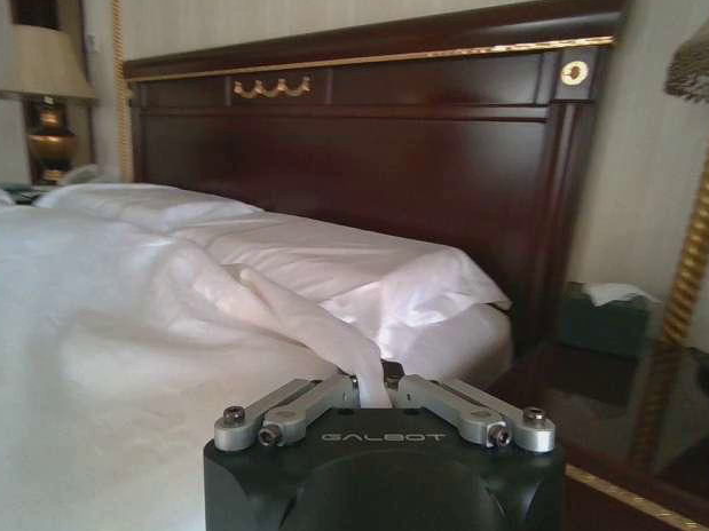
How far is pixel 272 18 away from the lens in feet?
4.650

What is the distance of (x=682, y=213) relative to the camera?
0.841 m

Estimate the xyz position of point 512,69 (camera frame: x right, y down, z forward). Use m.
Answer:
(0.332, -0.413, 0.945)

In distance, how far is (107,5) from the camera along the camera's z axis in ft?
6.759

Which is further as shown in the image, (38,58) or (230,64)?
(38,58)

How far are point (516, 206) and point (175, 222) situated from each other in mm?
937

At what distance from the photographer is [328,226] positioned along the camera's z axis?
1172 mm

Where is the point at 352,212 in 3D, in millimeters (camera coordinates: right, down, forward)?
(-8, -153, 1298)

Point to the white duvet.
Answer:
(156, 321)

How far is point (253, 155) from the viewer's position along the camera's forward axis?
1.522 metres

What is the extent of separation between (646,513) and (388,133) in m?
0.963

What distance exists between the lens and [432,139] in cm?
109.4

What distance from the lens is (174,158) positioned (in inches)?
72.40

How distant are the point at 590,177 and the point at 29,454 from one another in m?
1.017

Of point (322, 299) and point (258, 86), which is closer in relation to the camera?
point (322, 299)

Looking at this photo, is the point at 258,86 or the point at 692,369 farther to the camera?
the point at 258,86

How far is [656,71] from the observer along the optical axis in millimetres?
833

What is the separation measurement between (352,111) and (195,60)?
2.480 ft
